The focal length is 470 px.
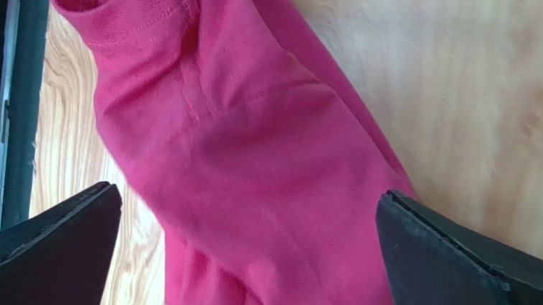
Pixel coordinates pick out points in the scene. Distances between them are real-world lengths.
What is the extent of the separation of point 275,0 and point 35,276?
179mm

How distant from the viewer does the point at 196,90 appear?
8.59 inches

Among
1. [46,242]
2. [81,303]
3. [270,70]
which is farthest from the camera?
[270,70]

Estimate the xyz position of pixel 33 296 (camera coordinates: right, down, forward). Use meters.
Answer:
(-0.050, 0.030, 0.094)

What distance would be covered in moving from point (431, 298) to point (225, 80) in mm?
136

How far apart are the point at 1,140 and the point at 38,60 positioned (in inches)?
2.38

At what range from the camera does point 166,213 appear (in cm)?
22.6

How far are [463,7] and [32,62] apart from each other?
24.7 cm

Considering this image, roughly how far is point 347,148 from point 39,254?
5.85 inches

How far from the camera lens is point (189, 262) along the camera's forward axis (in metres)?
0.242

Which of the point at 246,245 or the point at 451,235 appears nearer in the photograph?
the point at 451,235

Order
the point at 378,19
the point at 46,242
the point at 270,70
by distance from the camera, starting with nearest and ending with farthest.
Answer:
the point at 46,242
the point at 270,70
the point at 378,19

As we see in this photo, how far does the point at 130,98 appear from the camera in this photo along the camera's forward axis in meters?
0.228

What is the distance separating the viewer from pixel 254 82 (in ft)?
0.688

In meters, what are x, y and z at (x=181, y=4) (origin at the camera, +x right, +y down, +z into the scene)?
(-0.041, -0.067, 0.207)

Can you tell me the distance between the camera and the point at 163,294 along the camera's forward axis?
0.268 m

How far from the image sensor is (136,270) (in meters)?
0.272

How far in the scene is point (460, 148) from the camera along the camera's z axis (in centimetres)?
22.7

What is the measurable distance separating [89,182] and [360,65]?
171 mm

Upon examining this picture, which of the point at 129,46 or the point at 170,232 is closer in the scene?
the point at 129,46

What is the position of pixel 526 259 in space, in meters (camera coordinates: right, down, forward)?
(0.050, 0.021, 0.094)

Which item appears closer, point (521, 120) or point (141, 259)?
point (521, 120)

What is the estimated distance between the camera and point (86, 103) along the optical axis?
27.1 centimetres
